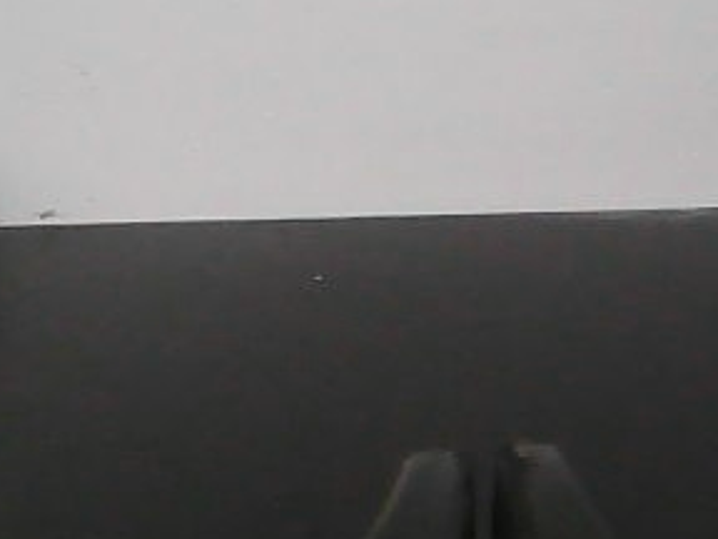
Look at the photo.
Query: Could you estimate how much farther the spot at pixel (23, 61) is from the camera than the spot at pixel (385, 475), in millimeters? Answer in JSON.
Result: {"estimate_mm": 362}
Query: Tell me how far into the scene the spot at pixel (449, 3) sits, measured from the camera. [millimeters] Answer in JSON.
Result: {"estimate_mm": 838}
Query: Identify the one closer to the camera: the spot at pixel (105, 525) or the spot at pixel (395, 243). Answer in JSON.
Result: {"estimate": "spot at pixel (105, 525)"}
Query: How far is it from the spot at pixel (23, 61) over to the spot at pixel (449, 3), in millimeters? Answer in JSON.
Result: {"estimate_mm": 306}
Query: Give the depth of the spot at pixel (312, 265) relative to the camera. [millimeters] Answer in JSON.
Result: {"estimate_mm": 798}
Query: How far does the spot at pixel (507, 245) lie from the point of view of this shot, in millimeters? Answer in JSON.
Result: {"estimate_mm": 804}
